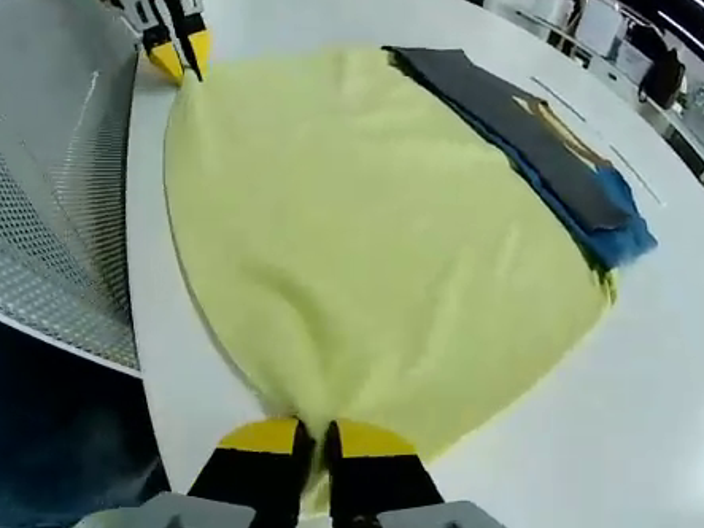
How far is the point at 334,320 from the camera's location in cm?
14.3

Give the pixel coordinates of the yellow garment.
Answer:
(364,247)

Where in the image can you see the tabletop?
(680, 372)

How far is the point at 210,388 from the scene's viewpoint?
0.383 ft

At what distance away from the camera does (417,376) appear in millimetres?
135

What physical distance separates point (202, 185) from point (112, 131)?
0.122m

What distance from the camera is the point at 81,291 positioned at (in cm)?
11.8

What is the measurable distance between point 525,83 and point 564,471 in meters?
0.501

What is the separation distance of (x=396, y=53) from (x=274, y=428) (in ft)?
1.272

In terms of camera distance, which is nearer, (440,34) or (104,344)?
(104,344)

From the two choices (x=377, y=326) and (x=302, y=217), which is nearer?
(x=377, y=326)

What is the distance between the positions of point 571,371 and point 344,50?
37.4cm

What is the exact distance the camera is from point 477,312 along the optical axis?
0.159 m

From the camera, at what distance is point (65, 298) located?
106 mm

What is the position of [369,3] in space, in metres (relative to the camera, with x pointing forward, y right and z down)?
(0.558, 0.056, -0.550)

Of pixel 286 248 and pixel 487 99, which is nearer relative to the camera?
pixel 286 248

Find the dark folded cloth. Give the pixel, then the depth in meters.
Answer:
[537,142], 0.278 meters

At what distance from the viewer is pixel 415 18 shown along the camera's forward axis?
53.1 centimetres

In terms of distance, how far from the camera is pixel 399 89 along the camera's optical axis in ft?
0.937

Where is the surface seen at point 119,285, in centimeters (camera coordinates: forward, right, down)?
(13.9, -11.5, 1.1)
